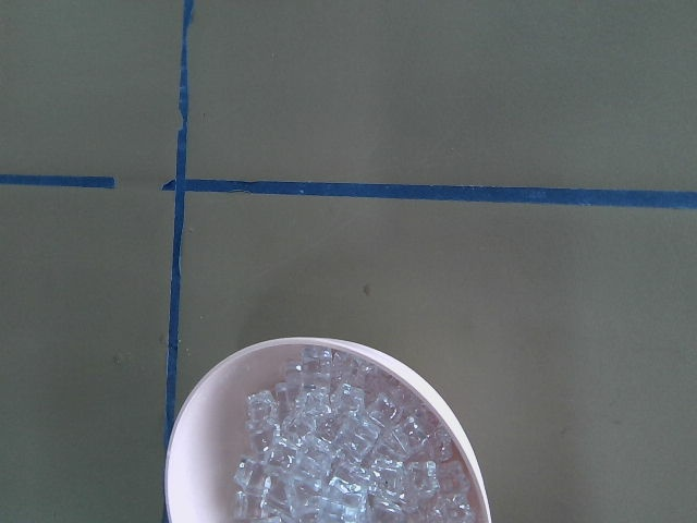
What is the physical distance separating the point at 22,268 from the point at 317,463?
1.200ft

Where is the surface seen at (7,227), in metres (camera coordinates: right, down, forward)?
(-0.343, -0.033, 0.502)

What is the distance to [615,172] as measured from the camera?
312 millimetres

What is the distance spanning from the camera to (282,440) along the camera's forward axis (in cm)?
34.8

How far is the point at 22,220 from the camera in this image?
1.623 ft

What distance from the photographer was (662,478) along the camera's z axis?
309mm

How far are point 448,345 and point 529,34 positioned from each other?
0.213m

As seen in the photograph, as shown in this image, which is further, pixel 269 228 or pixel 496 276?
pixel 269 228

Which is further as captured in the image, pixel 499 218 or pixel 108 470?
pixel 108 470

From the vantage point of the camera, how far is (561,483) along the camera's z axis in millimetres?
329

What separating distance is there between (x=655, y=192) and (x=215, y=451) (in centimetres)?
33.4

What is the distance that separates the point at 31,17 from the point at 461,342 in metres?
0.500

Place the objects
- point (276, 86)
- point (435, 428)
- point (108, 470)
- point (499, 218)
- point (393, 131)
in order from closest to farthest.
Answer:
1. point (435, 428)
2. point (499, 218)
3. point (393, 131)
4. point (276, 86)
5. point (108, 470)

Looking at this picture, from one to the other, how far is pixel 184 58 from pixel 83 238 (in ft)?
0.624

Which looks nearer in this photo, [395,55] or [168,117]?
[395,55]

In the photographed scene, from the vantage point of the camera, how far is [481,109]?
33.8cm

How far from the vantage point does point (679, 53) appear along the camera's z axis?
0.298 meters

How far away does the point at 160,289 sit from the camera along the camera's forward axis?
0.438 meters

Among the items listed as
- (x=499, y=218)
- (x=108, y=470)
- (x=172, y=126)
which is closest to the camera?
(x=499, y=218)

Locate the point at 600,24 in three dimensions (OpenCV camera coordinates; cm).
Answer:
(15.6, -14.6, 31.2)

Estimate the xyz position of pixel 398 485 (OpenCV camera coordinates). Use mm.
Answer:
(31, 144, 321)

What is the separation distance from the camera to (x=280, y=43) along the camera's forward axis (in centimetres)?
38.9

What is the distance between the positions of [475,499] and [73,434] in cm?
39.4
